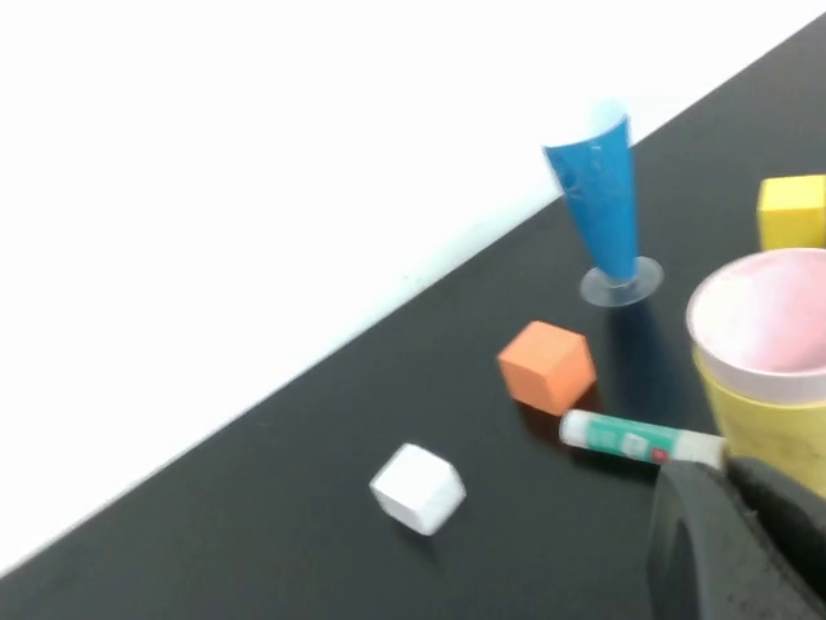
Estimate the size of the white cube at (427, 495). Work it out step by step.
True span ~ 4.5 cm
Opposite edges: (388, 462), (449, 514)
Apparent span = sqrt((449 - 388)**2 + (514 - 462)**2) = 80 px
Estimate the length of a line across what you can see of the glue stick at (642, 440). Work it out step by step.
True span ~ 1.8 cm
Opposite edges: (639, 459), (646, 424)
Apparent span = sqrt((646 - 639)**2 + (459 - 424)**2) = 36 px
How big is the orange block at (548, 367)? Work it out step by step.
True span ~ 5.1 cm
Opposite edges: (517, 335), (578, 397)
Apparent span = sqrt((578 - 517)**2 + (397 - 335)**2) = 87 px
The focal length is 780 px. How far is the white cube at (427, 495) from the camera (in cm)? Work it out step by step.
Depth = focal length * true span / apparent span = 780 * 4.5 / 80 = 43.9 cm
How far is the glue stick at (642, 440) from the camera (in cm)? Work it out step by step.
Depth = focal length * true span / apparent span = 780 * 1.8 / 36 = 39.0 cm
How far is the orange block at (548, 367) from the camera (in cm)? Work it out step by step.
Depth = focal length * true span / apparent span = 780 * 5.1 / 87 = 45.7 cm
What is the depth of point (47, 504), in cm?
54.7
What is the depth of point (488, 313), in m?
0.582
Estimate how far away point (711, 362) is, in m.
0.325
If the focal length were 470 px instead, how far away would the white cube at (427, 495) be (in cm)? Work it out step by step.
Depth = focal length * true span / apparent span = 470 * 4.5 / 80 = 26.4 cm
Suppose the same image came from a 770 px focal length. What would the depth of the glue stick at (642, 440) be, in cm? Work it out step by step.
Depth = focal length * true span / apparent span = 770 * 1.8 / 36 = 38.5 cm
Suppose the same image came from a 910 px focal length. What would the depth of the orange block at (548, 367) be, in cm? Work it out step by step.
Depth = focal length * true span / apparent span = 910 * 5.1 / 87 = 53.3 cm
